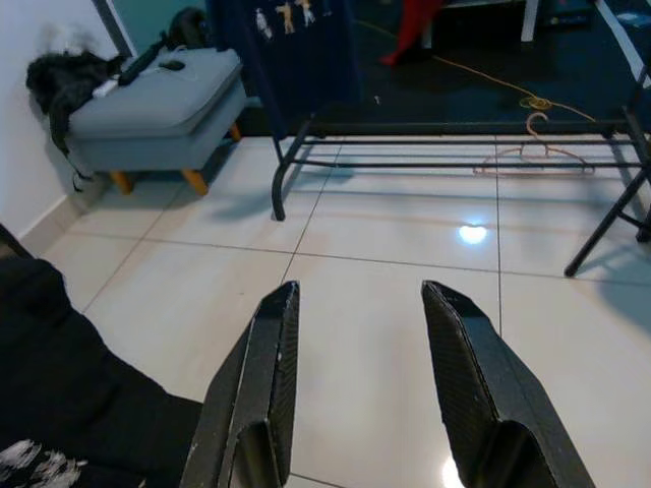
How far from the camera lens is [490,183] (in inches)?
47.90

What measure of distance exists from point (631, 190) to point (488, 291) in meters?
0.35

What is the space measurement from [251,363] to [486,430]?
0.139ft

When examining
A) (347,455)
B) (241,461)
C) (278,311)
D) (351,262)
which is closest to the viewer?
(241,461)

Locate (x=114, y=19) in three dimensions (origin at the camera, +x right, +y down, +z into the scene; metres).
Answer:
(-0.756, -0.788, 1.483)

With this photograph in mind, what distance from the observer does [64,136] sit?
1.24 metres

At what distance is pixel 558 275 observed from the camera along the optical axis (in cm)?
95.7

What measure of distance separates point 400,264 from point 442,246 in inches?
4.94

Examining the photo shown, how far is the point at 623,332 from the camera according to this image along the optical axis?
846 millimetres

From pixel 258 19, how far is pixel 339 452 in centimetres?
91.2

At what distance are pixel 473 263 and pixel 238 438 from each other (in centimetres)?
102.4

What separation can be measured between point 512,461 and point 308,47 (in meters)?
1.05

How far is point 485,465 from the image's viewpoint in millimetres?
73

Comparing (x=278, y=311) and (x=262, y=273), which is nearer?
(x=278, y=311)

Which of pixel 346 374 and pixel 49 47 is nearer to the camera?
pixel 346 374

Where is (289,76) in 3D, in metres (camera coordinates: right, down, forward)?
(-0.089, -0.400, 1.014)

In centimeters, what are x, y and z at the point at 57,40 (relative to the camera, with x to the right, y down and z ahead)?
(-81.1, -60.5, 125.6)

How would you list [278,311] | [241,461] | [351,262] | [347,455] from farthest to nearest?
[351,262] > [347,455] > [278,311] > [241,461]

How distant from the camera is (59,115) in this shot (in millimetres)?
1205

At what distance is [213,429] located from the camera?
0.07 m

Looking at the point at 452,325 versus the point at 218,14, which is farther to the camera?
the point at 218,14

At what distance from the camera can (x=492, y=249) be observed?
1.04m

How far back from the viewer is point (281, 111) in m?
1.06
